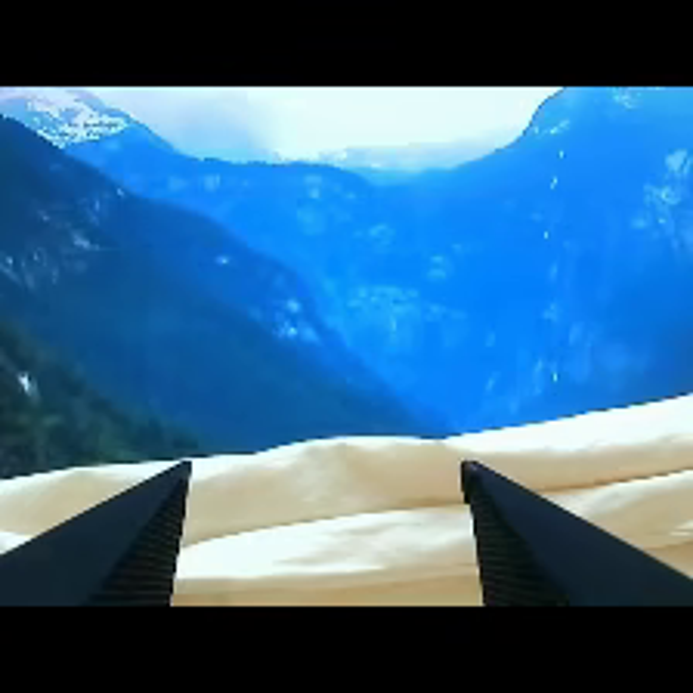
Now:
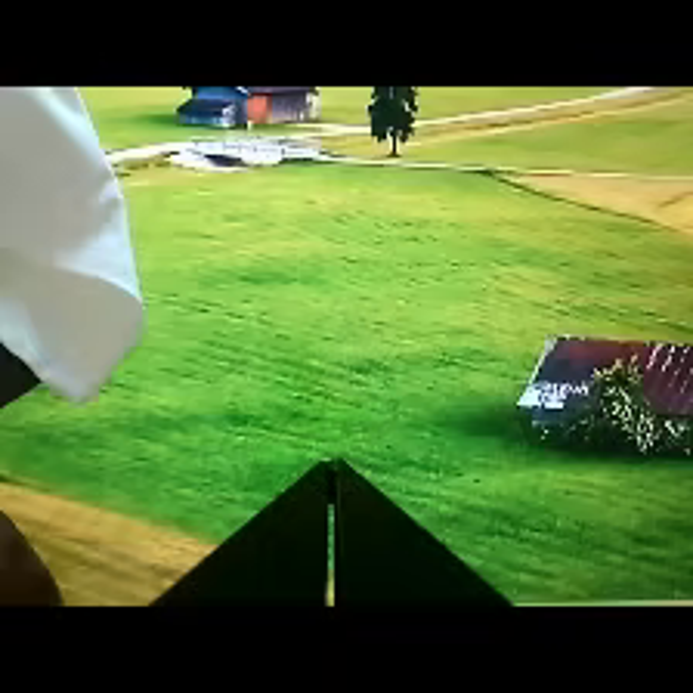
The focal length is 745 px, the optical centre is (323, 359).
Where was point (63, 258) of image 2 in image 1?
out of view
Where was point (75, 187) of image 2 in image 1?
out of view
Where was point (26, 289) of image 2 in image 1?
out of view
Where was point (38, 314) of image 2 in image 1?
out of view
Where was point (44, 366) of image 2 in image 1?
out of view
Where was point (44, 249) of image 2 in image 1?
out of view
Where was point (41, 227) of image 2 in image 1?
out of view
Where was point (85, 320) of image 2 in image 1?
out of view
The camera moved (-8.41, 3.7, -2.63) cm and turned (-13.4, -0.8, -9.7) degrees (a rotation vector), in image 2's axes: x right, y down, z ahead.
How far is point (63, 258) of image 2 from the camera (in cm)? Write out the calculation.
Match in image 1: out of view, so can't triangulate
Depth by eye ≈ 36.7 cm
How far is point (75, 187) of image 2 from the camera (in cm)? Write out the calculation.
Match in image 1: out of view, so can't triangulate
Depth by eye ≈ 36.5 cm
